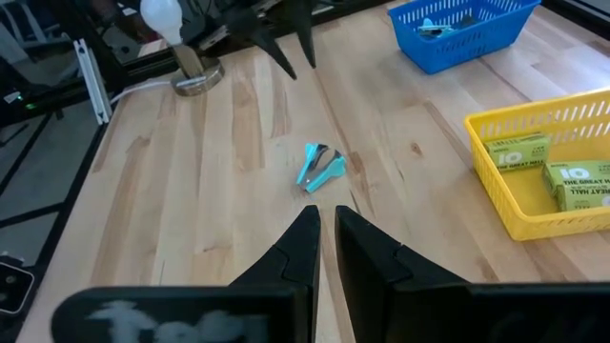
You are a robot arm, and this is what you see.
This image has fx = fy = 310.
Which one's nearer, the surface at x=91, y=257 or the surface at x=181, y=107? Tell me briefly.
=> The surface at x=91, y=257, it seems.
What's the 3D distance the surface at x=91, y=257 to the surface at x=181, y=107 in inches? Tell me briefly.
=> 10 inches
Distance from camera: which is greater, the surface at x=77, y=19 or the surface at x=84, y=246? Answer in a sentence.
=> The surface at x=77, y=19 is more distant.
Is the surface at x=82, y=129 nearer the camera than the surface at x=449, y=220 is? (Y/N)
=> N
Where along the depth axis is the surface at x=515, y=209, counting from the camera in inches? Tell me briefly.
=> Roughly 8 inches.
What is the true 3D distance from the surface at x=515, y=209 to the surface at x=82, y=129 in inches? Tell me briefly.
=> 109 inches or so.
